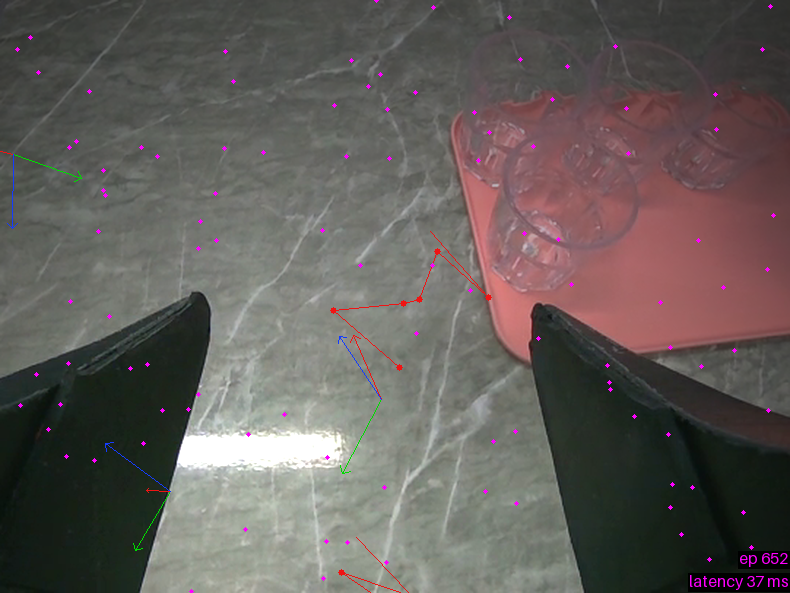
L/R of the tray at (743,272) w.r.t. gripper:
right
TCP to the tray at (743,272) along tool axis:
181 mm
